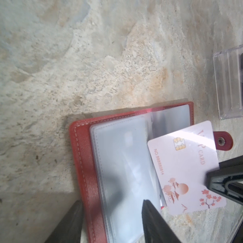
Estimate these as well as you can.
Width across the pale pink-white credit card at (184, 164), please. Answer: approximately 61 millimeters
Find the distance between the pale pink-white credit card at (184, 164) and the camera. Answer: approximately 134 millimeters
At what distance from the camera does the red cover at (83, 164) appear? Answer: approximately 94 millimeters
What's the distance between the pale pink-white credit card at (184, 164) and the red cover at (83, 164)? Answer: approximately 100 millimeters
